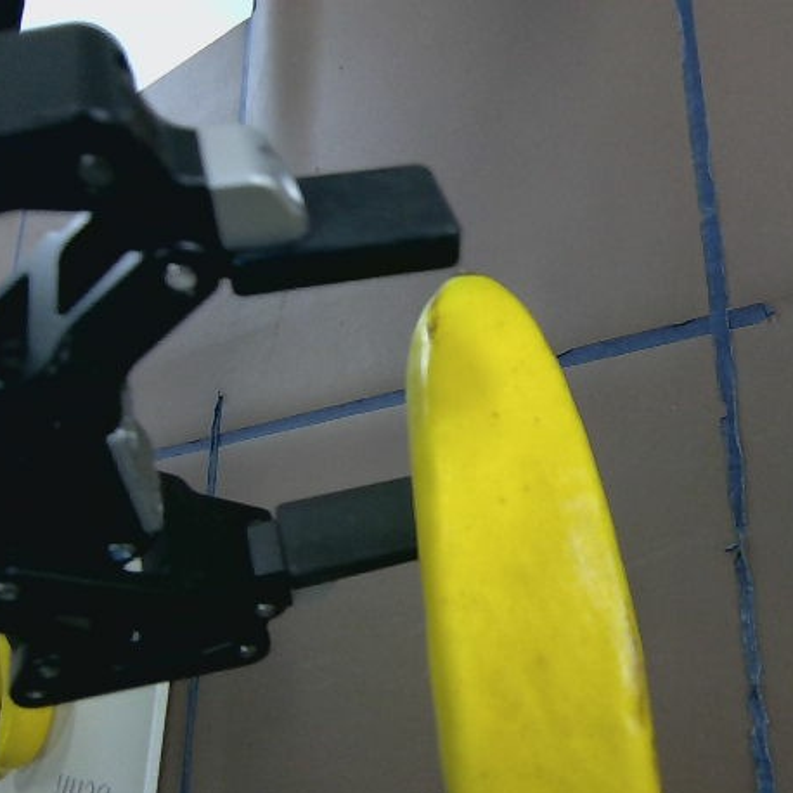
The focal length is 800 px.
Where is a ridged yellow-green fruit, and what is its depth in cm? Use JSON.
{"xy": [532, 627], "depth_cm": 13.2}
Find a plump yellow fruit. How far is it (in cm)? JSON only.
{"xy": [23, 726], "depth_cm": 64.6}
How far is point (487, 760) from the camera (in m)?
0.125
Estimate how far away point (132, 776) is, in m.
0.585
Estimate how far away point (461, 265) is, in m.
0.509
